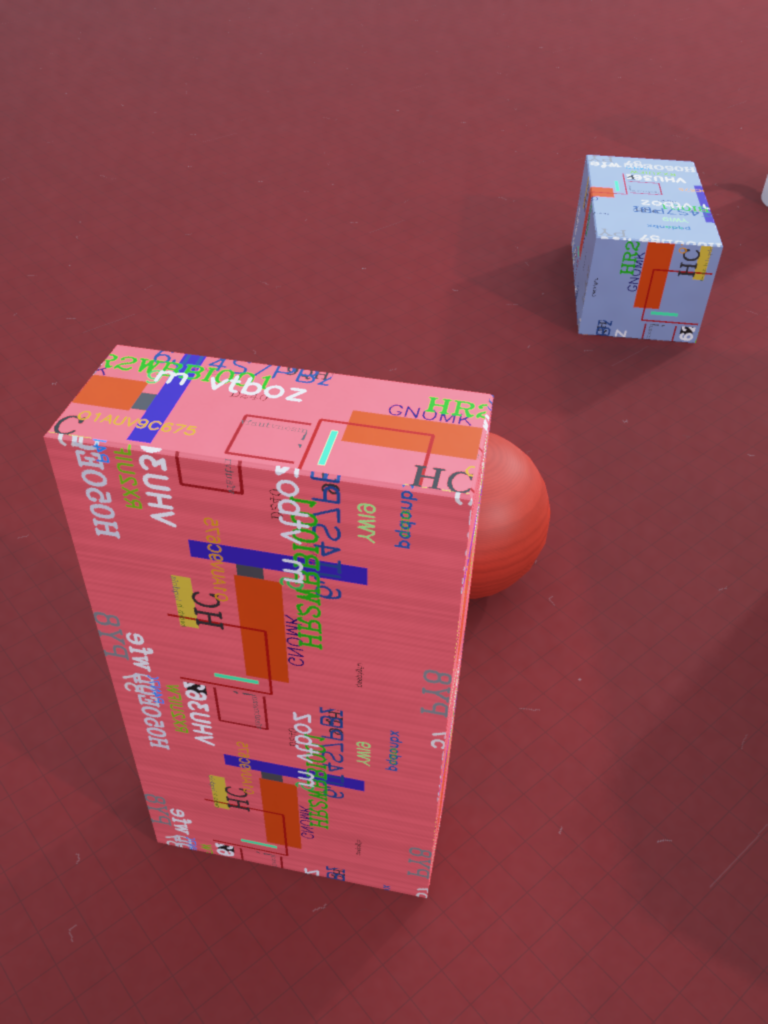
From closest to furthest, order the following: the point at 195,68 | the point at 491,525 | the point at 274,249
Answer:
1. the point at 491,525
2. the point at 274,249
3. the point at 195,68

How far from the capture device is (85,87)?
0.872 meters

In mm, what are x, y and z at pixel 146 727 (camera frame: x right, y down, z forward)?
(-67, 61, 259)

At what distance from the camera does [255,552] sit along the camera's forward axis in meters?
0.203

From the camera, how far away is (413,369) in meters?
0.522

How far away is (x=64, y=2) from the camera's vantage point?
1.100m

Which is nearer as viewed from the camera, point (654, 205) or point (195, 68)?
point (654, 205)

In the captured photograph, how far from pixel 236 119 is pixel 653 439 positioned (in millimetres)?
534

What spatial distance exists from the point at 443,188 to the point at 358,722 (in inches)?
22.37

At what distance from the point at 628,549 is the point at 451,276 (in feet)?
0.870

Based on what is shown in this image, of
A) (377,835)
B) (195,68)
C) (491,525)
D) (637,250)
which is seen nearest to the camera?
(377,835)

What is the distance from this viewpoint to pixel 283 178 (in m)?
0.721

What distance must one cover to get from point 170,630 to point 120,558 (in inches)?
0.98

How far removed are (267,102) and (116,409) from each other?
29.37 inches

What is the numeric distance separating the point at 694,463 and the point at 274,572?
317mm

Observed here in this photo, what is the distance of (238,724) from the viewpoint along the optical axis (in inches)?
9.80

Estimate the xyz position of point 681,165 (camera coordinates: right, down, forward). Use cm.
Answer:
(19.2, -22.4, 59.3)

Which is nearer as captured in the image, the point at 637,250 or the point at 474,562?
the point at 474,562

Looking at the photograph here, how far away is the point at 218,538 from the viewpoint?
0.202m

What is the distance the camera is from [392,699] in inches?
8.97

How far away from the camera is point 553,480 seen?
45.1 cm

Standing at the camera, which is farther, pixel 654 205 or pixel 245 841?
pixel 654 205

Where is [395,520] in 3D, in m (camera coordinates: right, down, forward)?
(0.002, 0.002, 0.188)
